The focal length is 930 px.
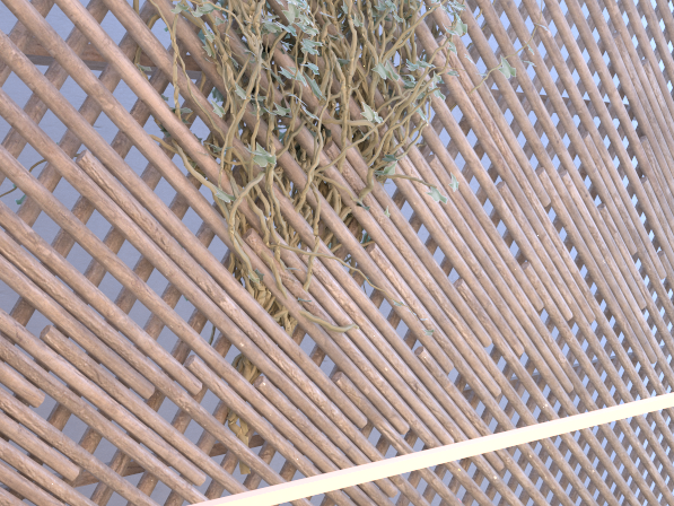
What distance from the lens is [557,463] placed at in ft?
9.91

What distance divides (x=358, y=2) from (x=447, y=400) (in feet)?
3.01

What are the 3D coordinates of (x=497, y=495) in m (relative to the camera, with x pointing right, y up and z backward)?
(0.79, -1.10, -4.62)

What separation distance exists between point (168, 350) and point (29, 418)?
5.99 feet

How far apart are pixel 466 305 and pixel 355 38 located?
704mm

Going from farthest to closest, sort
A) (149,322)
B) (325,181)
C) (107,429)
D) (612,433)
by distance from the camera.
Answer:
(612,433)
(325,181)
(149,322)
(107,429)

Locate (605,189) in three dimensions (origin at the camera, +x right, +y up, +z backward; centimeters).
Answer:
(84, 19, -324)

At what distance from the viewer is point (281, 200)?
2.35 m

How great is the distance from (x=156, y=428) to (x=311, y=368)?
45cm

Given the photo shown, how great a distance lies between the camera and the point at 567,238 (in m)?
3.22

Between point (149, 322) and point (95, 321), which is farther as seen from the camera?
point (149, 322)

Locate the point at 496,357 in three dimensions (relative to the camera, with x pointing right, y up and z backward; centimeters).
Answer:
(47, -28, -292)

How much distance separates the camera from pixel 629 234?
3.34 meters

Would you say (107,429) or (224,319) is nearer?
(107,429)

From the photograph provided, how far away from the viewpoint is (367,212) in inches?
99.4

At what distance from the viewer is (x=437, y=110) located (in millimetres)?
2747

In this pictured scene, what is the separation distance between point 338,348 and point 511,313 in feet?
2.29

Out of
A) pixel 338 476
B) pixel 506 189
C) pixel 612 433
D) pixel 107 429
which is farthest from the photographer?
pixel 612 433

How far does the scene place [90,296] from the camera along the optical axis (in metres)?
2.00

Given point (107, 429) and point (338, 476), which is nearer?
point (338, 476)

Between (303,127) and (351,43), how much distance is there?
0.67 feet

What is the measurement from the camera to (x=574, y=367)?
327 centimetres

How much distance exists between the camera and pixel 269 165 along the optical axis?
229 cm
